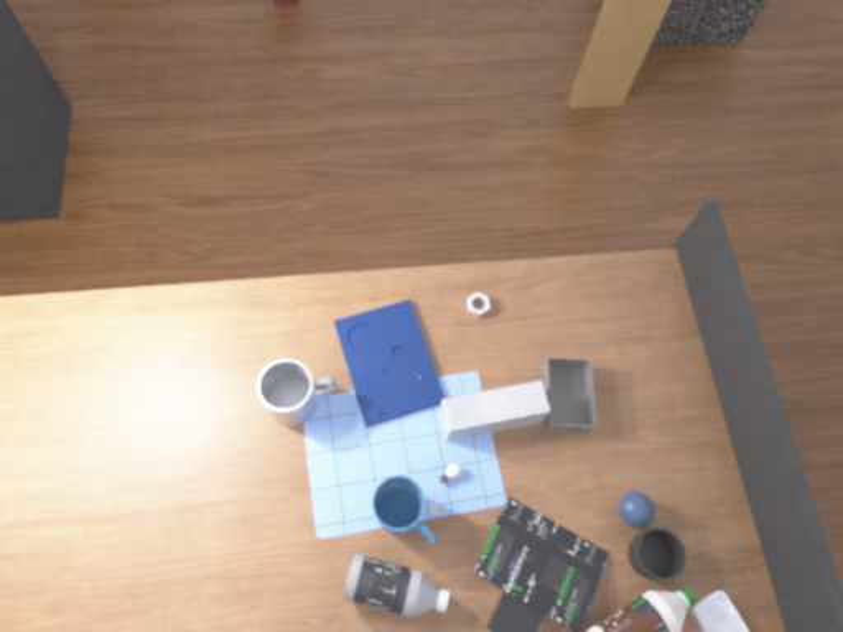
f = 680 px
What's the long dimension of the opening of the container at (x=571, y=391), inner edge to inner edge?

About 11.5 centimetres

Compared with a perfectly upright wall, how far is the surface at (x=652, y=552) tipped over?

About 90°

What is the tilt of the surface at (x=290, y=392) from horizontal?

About 0°

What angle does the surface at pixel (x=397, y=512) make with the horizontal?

About 0°

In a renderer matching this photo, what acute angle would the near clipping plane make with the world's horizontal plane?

About 23°

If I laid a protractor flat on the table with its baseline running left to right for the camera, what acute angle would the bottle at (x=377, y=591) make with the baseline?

About 14°

